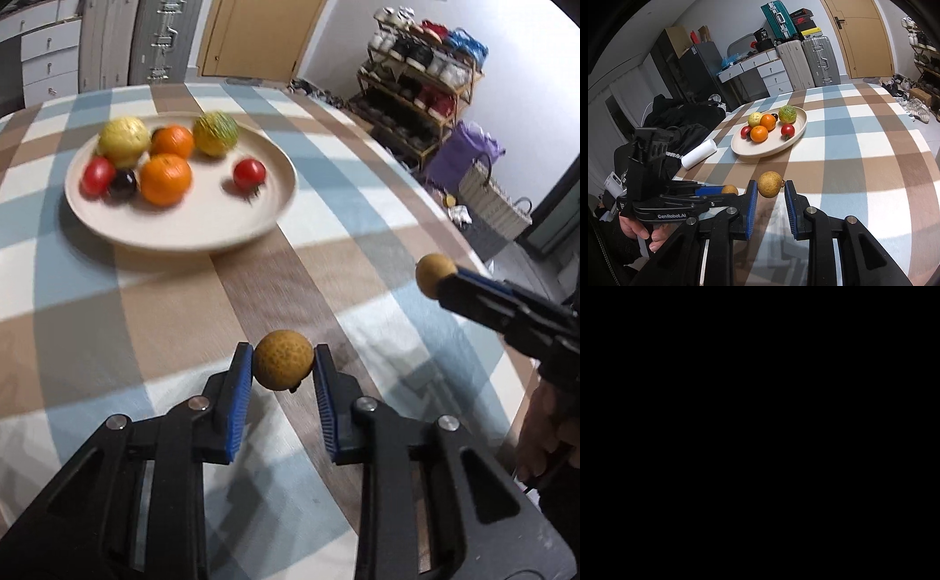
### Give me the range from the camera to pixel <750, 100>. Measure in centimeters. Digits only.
243.0

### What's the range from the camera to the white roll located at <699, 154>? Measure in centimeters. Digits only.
39.1

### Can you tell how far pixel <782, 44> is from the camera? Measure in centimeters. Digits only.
144.5

